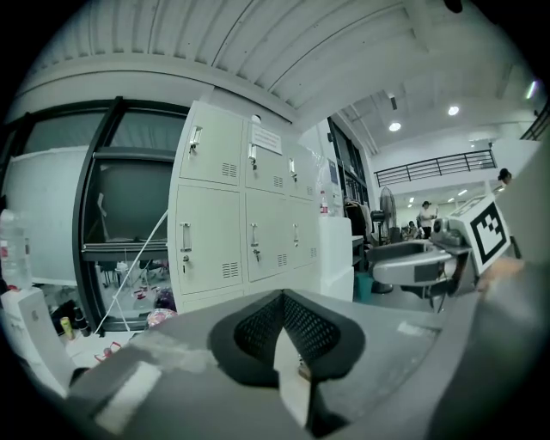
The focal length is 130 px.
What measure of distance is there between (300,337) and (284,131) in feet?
6.060

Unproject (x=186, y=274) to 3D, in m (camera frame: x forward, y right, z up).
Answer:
(0.402, -0.341, -0.189)

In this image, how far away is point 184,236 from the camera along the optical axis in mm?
414

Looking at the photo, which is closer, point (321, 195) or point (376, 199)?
point (321, 195)

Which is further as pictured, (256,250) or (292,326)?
(256,250)

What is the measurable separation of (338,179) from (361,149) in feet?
14.557

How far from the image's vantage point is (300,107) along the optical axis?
141.3cm

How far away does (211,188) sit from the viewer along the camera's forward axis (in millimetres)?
494

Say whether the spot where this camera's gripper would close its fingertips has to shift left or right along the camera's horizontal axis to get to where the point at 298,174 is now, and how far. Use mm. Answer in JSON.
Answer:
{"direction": "right", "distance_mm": 129}

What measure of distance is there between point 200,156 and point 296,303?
0.615m

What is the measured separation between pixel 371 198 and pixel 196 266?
238.94 inches

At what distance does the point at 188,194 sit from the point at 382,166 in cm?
718.7

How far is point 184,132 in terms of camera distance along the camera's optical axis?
16.41 inches

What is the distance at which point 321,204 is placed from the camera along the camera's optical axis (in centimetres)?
101.9

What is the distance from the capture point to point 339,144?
352.9cm

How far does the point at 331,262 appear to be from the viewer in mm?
911

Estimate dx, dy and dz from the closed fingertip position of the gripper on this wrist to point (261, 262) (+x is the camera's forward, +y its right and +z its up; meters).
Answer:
(0.502, -0.090, -0.136)

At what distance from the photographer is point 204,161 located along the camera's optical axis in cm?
47.6

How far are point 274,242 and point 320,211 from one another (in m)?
0.532

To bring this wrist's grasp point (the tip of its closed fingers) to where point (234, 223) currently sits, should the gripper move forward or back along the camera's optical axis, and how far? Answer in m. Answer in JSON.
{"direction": "forward", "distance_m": 0.435}

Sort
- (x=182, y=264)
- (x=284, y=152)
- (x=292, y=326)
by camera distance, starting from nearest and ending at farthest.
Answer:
(x=292, y=326)
(x=182, y=264)
(x=284, y=152)

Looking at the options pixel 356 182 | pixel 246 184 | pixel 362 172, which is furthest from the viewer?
pixel 362 172

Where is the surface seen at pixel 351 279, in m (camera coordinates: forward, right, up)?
(1.131, 0.728, -0.558)

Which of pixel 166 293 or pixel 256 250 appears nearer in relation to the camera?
pixel 256 250

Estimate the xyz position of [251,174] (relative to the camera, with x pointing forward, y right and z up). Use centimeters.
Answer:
(61.8, -13.6, 24.4)

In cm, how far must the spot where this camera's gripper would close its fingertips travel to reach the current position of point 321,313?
4.7

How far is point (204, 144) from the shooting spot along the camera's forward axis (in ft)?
1.564
